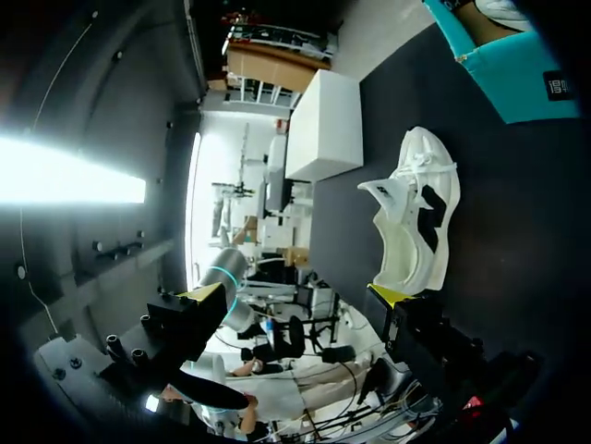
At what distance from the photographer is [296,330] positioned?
2.137 m

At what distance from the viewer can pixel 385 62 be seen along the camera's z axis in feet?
1.219

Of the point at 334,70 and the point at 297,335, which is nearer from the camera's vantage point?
the point at 297,335

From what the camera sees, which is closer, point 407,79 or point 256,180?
point 407,79

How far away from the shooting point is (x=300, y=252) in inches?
124.85

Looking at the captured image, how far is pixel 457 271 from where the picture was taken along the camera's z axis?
22.2cm

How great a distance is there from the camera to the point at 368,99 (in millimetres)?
469

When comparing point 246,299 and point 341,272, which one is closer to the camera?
point 341,272

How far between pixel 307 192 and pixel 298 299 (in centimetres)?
146.4

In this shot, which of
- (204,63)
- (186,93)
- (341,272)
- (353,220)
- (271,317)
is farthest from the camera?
(186,93)

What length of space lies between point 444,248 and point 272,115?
5.048 metres

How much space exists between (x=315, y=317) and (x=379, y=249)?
1808mm

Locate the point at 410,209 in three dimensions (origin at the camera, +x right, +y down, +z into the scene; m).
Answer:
(0.158, -0.011, 0.237)

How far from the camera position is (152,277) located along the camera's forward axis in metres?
3.594

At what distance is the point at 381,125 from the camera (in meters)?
0.426

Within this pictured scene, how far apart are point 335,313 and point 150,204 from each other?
13.906 ft

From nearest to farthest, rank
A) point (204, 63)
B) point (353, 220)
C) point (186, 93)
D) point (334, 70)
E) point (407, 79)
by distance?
1. point (407, 79)
2. point (353, 220)
3. point (334, 70)
4. point (204, 63)
5. point (186, 93)

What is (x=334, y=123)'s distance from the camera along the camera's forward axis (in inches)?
19.01

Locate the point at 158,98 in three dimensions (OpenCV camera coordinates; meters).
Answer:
(-2.932, -2.534, 2.811)

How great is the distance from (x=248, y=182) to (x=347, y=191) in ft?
13.187

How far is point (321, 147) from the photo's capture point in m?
0.475

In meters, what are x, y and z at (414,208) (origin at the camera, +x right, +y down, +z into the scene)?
(0.165, -0.013, 0.237)

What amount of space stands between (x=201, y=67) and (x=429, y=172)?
5000mm
